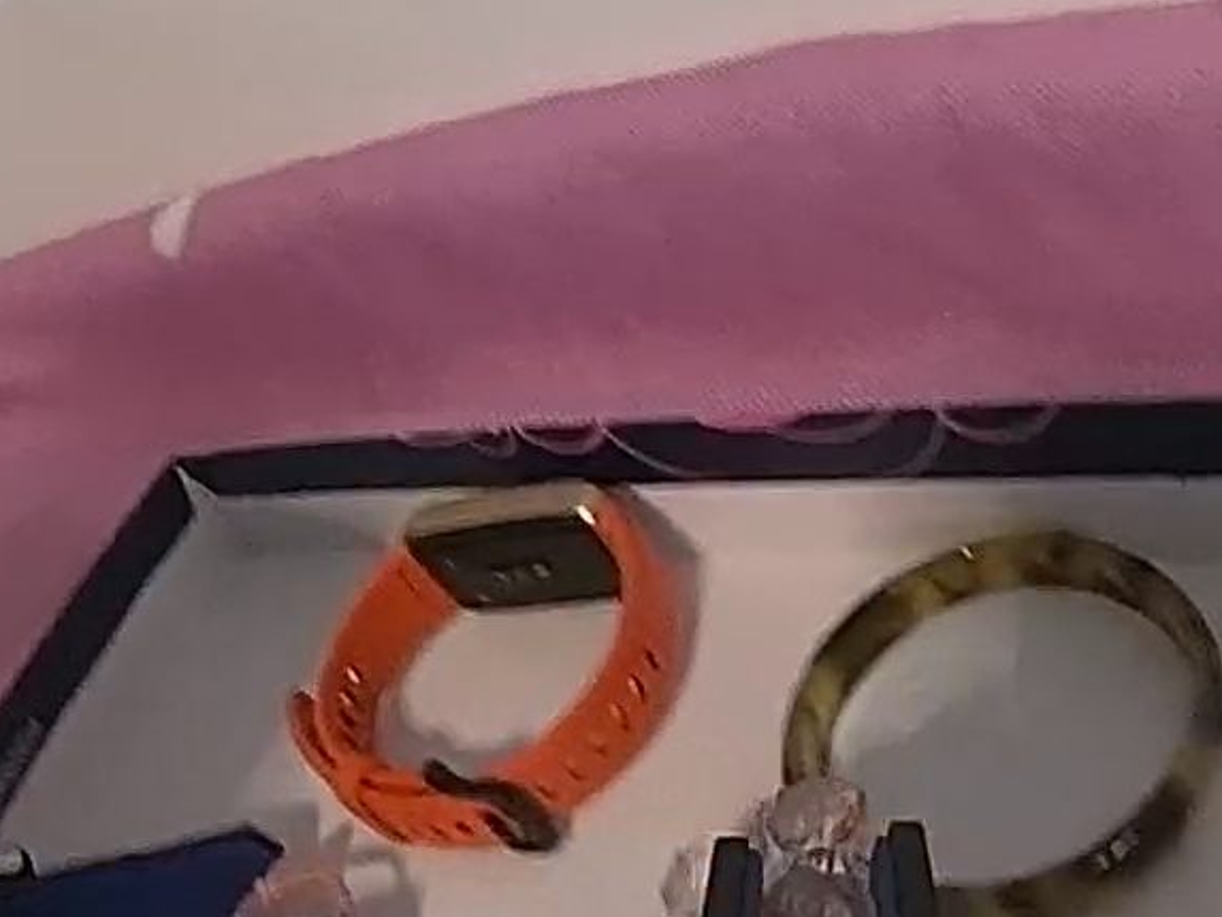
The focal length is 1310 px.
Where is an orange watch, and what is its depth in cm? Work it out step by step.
Location: (542, 547)
Opposite edges: (386, 837), (617, 502)
Size in pixels = sqrt((617 - 386)^2 + (837 - 502)^2) = 407 px
Physical size ≈ 6.6 cm
Distance from the camera = focal length * physical size / size in pixels = 1310 * 6.6 / 407 = 21.2 cm
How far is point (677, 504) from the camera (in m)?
0.216
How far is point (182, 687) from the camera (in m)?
0.256
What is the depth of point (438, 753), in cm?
21.9
